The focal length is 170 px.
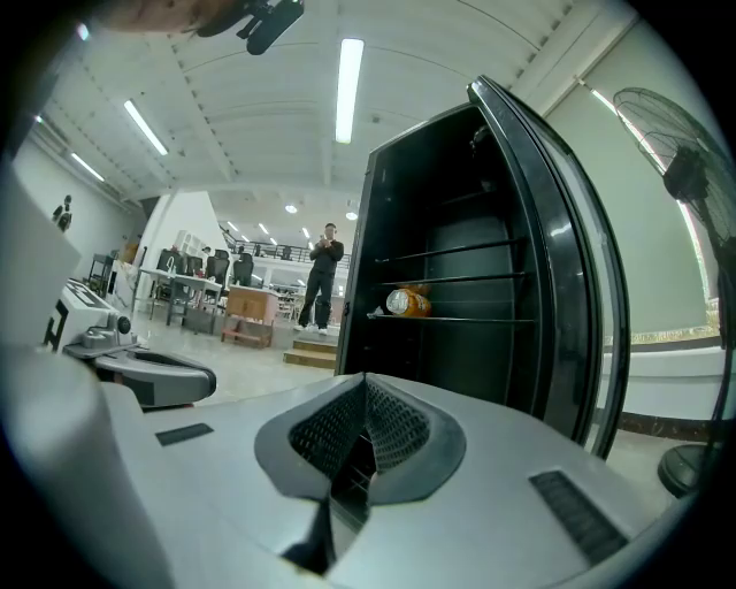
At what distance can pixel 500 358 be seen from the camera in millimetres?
373

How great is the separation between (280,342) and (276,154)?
9.491 feet

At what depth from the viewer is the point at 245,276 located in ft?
8.577

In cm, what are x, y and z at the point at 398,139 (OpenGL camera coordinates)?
(8.7, 43.1, -39.6)

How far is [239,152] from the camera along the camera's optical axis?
1.963 metres

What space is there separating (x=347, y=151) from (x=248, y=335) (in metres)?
2.981

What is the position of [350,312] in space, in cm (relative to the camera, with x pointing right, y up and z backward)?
(-3.7, -4.5, -35.9)

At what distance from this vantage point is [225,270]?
8.517ft

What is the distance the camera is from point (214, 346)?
149.4 cm

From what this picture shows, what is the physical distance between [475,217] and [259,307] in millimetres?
2288

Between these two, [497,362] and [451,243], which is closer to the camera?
[497,362]

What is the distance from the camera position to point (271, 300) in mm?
2138

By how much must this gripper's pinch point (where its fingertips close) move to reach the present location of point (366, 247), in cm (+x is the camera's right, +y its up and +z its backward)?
(0.3, 15.3, -28.5)

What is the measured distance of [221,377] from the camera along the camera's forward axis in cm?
87.0

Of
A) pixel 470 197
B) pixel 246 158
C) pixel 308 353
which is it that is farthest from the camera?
pixel 246 158

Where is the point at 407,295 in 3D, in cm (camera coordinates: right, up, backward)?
(7.9, -0.8, -33.9)

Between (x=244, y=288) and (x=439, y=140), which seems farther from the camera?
(x=244, y=288)

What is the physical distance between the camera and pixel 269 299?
205.2 cm

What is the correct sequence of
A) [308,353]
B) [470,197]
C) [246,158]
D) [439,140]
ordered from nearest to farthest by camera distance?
[439,140], [470,197], [308,353], [246,158]

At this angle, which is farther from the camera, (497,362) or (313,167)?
(313,167)

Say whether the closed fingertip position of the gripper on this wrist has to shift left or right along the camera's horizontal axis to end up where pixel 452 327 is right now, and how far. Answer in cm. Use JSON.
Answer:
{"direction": "right", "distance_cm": 26.1}

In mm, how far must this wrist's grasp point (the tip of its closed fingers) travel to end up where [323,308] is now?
2346

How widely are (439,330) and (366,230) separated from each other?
0.367m

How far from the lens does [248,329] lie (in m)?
2.115

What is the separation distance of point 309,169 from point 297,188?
1.242 feet

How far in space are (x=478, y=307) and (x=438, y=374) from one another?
23.4cm

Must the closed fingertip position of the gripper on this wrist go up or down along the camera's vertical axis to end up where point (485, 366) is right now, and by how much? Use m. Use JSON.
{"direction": "down", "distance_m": 0.152}
